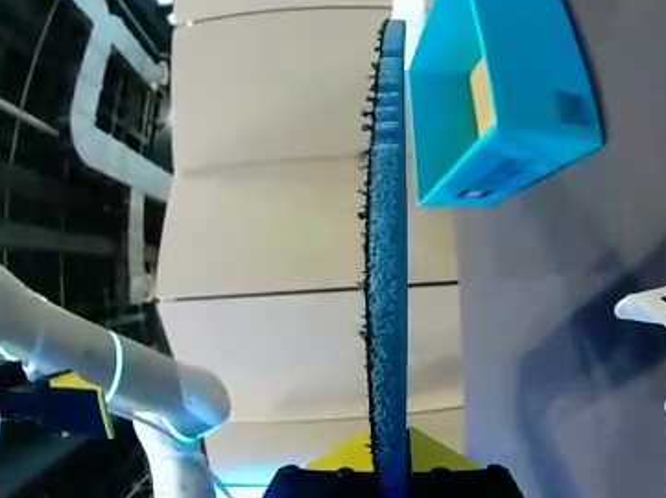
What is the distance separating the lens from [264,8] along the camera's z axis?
1.688m

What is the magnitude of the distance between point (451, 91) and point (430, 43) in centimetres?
13.7

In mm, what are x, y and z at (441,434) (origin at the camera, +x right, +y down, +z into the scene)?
(571, 1007, 1880)

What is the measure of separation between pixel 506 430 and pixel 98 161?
5.573 m

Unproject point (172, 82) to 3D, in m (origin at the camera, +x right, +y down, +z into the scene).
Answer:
(-0.860, -0.875, 1.782)

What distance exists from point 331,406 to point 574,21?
188.8 cm

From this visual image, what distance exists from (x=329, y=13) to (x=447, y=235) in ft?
4.132

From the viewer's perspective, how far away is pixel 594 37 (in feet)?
1.083

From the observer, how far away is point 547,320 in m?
0.498

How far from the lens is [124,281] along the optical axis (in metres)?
5.249

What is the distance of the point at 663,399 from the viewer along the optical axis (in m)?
0.251

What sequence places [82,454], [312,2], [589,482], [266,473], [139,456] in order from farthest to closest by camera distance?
[139,456]
[82,454]
[266,473]
[312,2]
[589,482]

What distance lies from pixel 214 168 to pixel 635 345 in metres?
1.900

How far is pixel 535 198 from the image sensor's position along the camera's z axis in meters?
0.522

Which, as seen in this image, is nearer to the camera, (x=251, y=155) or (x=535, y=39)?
(x=535, y=39)

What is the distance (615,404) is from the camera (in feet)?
1.069

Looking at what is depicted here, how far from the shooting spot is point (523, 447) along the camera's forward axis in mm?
551

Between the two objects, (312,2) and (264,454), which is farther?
(264,454)

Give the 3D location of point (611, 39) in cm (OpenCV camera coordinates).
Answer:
(29.1, -24.6, 30.2)

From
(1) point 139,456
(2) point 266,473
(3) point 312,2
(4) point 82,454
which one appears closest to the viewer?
(3) point 312,2

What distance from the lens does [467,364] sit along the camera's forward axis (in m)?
0.860

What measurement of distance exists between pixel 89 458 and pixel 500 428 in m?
5.424

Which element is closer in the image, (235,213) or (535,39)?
(535,39)
